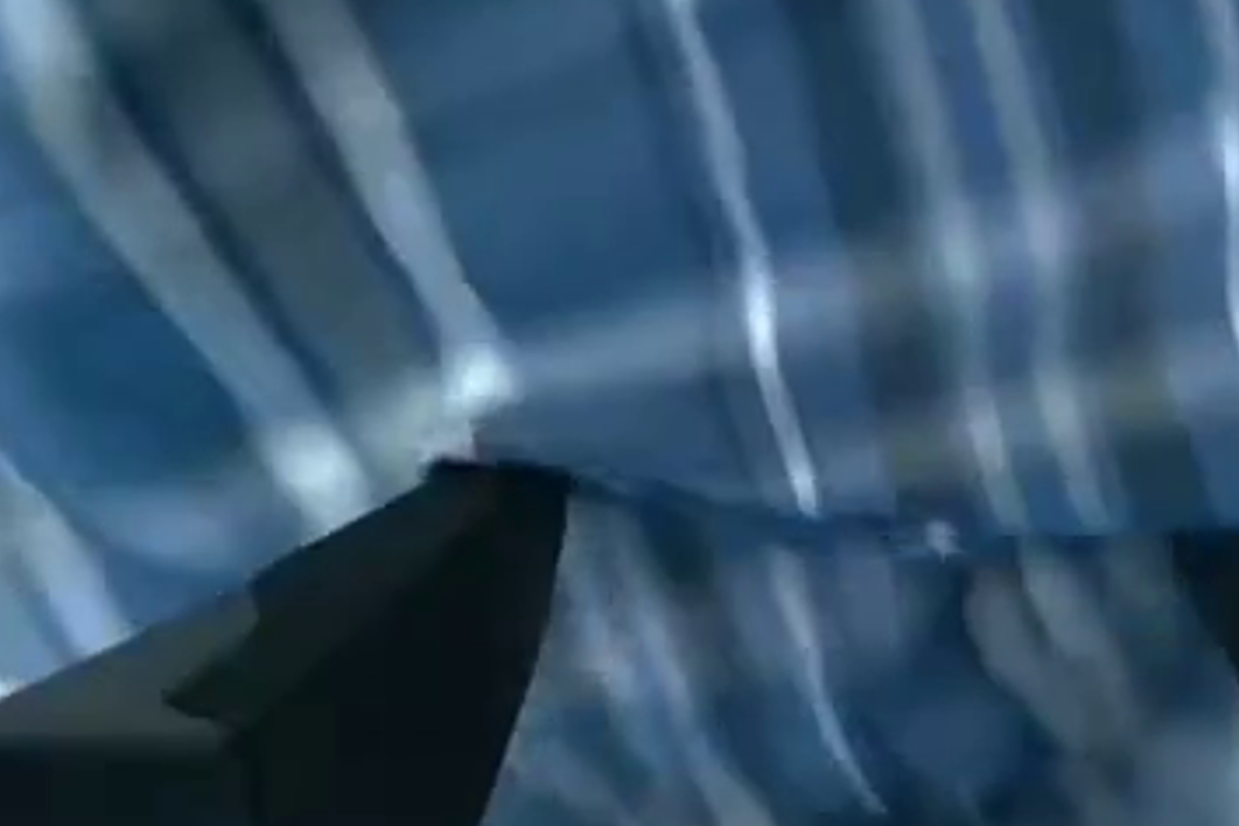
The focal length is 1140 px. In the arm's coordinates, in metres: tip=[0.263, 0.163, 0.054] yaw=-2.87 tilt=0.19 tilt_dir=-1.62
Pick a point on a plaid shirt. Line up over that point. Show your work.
Plaid shirt: at (204, 40)
Where the gripper would land: (881, 523)
Gap right in the picture ≈ -0.058 m
Gap up in the picture ≈ 0.044 m
Picture right, in the arm's axes = (cos(yaw), sin(yaw)) = (cos(-2.87), sin(-2.87)) = (-0.963, -0.268)
Picture up, in the arm's axes = (-sin(yaw), cos(yaw)) = (0.268, -0.963)
Move = gap right · picture right + gap up · picture up = -0.058 · (-0.963, -0.268) + 0.044 · (0.268, -0.963) = (0.068, -0.027) m
Target = tip + move = (0.263, 0.163) + (0.068, -0.027) = (0.331, 0.136) m
Distance to move = √(0.068² + (-0.027)²) = 0.073 m
Lined up before moving (within 0.02 m)? 0.073 ≥ 0.02, so no
